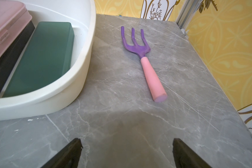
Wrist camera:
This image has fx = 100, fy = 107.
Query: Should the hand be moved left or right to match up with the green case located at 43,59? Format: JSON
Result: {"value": "left"}
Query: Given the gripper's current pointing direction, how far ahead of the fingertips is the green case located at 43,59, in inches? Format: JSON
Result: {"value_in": 4.3}
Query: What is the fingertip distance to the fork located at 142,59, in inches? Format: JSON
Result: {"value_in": 7.1}
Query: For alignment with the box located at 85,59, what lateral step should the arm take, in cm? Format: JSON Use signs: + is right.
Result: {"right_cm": -4.9}
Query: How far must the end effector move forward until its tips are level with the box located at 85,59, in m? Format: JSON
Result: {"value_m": 0.061}
